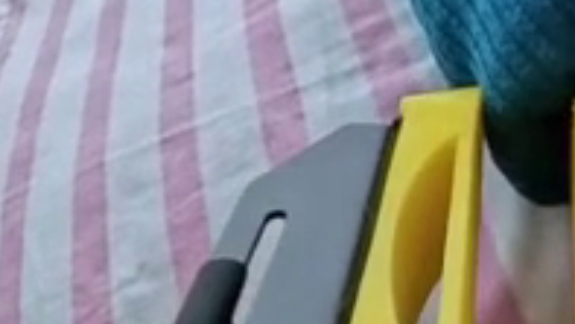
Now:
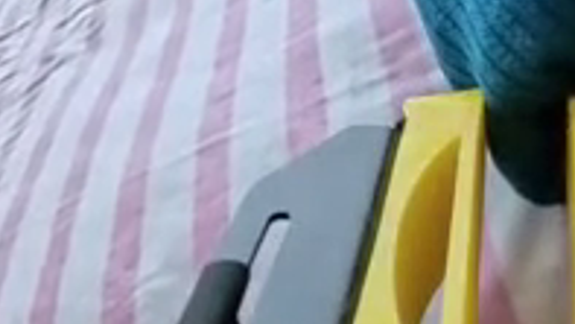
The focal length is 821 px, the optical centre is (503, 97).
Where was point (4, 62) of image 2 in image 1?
out of view
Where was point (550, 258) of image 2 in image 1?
[557, 261]
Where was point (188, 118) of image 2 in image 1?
[143, 101]
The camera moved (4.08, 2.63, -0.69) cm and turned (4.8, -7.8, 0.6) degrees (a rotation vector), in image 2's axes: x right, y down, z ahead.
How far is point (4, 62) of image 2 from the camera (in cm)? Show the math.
Same point in image 1: out of view, so can't triangulate
Depth by eye ≈ 67.4 cm
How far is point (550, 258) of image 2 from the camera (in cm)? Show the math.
Same point in image 1: (557, 261)
Lens distortion: small
Without the rotation = (557, 261) rotated by (-4.8, 7.8, -0.6) degrees = (676, 337)
Shift in x = 676 - 550 = 126 px
Pixels from centre = 676 - 503 = 173 px
Depth = (focal length * move right - pixels from centre * move ahead) / shift = (821 * 4.08 - 173 * (-0.69)) / 126 = (3349.68 - (-119.37)) / 126 = 3469.05 / 126 = 27.5 cm
